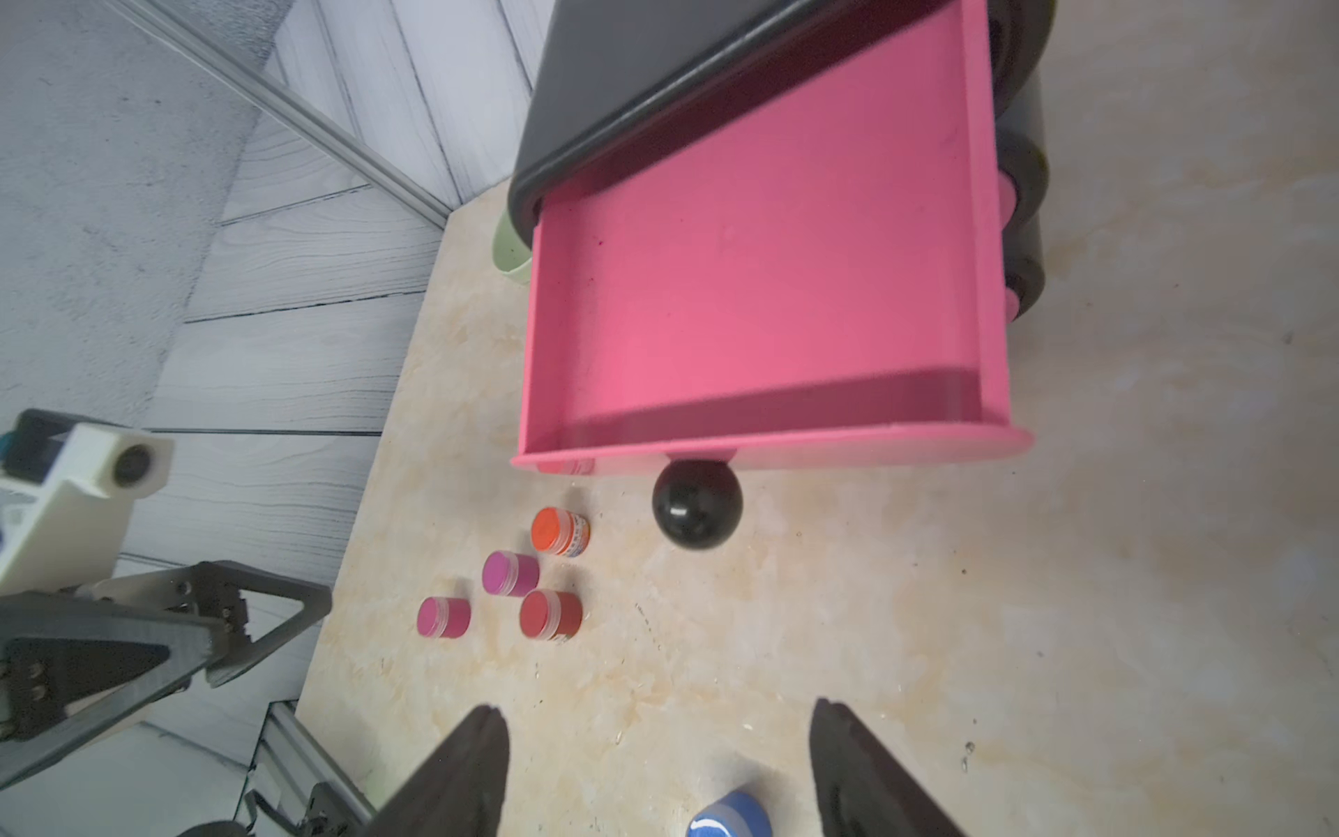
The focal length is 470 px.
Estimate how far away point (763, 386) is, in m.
0.159
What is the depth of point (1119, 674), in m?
0.175
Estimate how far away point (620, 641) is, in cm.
31.8
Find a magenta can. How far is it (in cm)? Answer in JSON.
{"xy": [509, 568], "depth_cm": 36.4}
